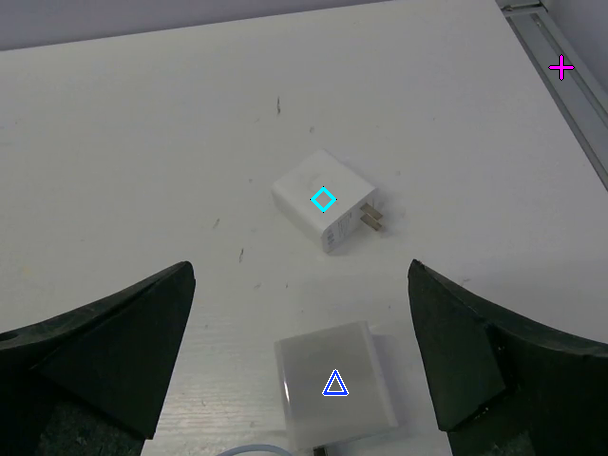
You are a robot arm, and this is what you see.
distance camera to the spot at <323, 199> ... 25 centimetres
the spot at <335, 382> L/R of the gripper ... right
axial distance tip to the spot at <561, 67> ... 28 centimetres
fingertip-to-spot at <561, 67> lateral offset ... right by 25 centimetres
